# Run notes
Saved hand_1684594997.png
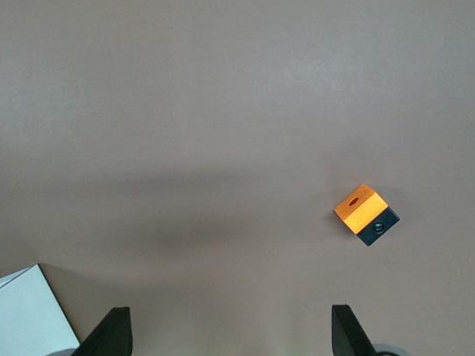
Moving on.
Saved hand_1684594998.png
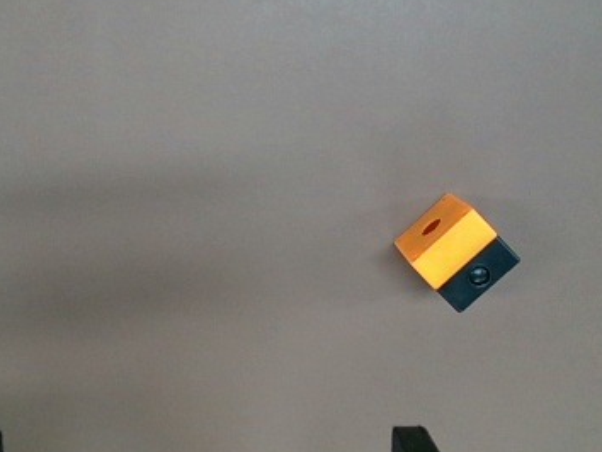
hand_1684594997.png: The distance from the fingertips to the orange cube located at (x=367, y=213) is 0.446 m.
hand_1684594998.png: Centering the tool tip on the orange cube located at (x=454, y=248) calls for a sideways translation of 0.198 m to the right.
